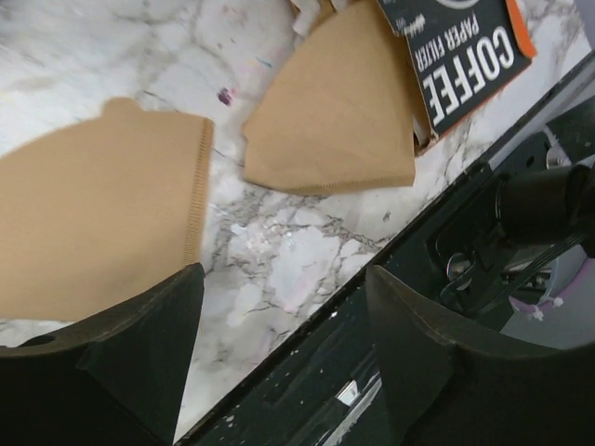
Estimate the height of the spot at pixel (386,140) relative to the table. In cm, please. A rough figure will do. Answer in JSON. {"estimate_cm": 3}
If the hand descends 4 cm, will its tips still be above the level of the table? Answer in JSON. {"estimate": true}
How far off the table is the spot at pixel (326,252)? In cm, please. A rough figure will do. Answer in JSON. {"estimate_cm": 0}
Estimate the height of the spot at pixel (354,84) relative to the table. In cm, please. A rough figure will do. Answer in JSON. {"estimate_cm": 3}
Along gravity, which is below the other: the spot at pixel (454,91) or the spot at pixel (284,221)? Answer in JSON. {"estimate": "spot at pixel (284,221)"}
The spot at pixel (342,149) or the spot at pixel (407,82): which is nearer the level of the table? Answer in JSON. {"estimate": "spot at pixel (342,149)"}
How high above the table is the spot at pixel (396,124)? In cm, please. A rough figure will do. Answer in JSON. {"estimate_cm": 3}
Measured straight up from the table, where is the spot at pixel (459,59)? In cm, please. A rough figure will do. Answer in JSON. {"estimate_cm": 5}
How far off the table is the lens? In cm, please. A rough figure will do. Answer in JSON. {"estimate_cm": 20}
